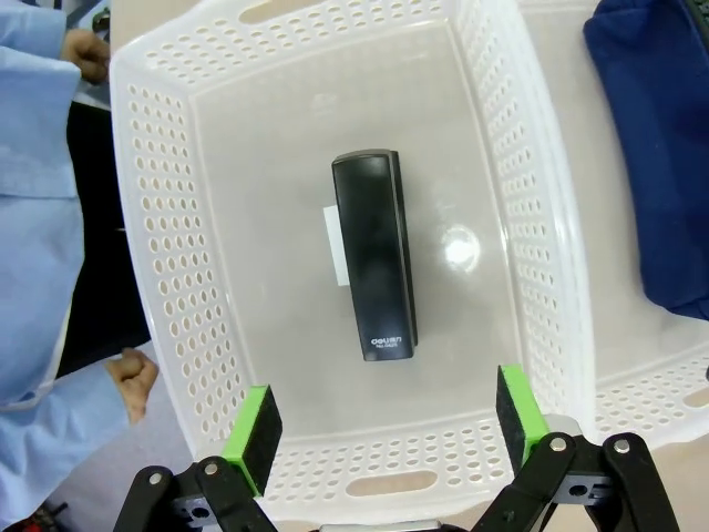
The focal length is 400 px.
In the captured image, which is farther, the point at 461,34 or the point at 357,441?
the point at 357,441

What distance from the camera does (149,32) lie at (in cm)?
17.3

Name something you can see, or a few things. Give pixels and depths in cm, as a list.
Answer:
- perforated wall [170, 261]: 21.3 cm
- pouch [659, 145]: 18.0 cm
- stapler [376, 269]: 20.1 cm

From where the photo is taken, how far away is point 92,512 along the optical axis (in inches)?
62.01

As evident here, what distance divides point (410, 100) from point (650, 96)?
15.1 centimetres

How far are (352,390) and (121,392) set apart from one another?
0.28m

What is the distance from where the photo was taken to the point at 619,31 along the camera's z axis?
0.578 ft

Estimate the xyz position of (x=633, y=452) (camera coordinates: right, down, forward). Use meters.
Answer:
(0.068, 0.045, 0.076)

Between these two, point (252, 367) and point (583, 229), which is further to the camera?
point (252, 367)

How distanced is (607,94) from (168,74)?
0.913 ft

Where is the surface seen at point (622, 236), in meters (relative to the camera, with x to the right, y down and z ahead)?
(0.172, -0.023, 0.221)

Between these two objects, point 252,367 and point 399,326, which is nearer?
point 399,326

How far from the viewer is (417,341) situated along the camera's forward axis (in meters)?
0.24

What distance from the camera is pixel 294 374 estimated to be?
26.3cm

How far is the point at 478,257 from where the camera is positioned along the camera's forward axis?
237 millimetres

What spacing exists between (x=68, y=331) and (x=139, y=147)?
237mm

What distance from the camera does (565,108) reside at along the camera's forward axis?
21.6 cm

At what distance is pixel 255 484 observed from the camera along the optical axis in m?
0.10
